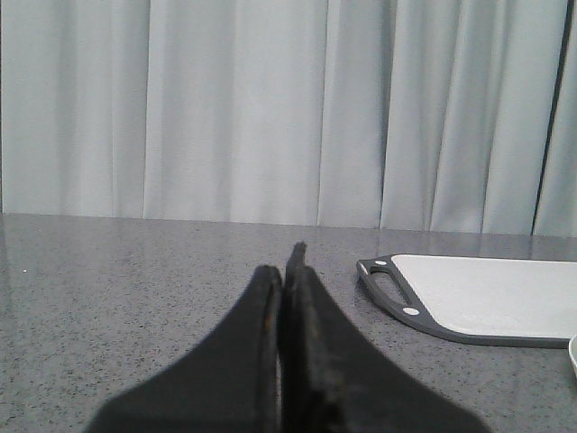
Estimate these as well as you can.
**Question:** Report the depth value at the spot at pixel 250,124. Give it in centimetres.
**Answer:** roughly 77.4 cm

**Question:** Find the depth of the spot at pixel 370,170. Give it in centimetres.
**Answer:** roughly 78.9 cm

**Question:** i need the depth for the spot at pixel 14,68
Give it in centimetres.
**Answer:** roughly 74.8 cm

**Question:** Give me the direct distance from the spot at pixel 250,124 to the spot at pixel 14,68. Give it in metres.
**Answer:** roughly 0.403 m

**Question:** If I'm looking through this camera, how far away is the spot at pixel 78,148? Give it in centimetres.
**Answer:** roughly 78.0 cm

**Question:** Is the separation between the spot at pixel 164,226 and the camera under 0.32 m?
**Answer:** no

